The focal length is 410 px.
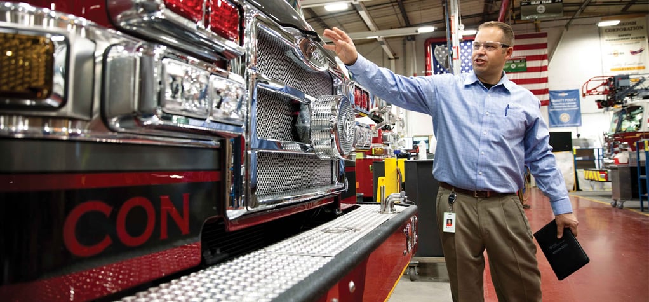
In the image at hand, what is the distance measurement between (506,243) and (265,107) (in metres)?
1.49

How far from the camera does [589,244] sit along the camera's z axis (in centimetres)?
479

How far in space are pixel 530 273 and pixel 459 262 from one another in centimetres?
35

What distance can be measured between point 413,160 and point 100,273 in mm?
3724

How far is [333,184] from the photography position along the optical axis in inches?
75.9

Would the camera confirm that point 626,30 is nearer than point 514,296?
No

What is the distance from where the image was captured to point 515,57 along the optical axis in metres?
14.1

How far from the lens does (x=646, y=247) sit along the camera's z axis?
4582 mm

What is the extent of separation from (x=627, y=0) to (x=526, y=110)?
1557 centimetres

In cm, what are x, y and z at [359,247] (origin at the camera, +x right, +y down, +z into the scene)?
(10, 29, 123)

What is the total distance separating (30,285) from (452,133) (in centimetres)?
196

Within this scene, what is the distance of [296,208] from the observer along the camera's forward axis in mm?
1460

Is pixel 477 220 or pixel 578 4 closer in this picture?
pixel 477 220

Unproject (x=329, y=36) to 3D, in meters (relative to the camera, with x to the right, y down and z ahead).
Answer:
(0.02, -0.50, 1.77)

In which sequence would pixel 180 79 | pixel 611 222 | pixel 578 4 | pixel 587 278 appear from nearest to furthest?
1. pixel 180 79
2. pixel 587 278
3. pixel 611 222
4. pixel 578 4

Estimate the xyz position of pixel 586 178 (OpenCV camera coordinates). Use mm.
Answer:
(7845, 818, 12180)

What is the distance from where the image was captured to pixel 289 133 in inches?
59.5

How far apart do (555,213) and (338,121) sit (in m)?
1.46

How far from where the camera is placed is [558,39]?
15219mm

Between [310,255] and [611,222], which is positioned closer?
[310,255]

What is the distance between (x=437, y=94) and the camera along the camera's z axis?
228 centimetres

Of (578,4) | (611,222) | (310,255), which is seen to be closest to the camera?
(310,255)

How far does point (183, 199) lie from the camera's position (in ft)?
2.93
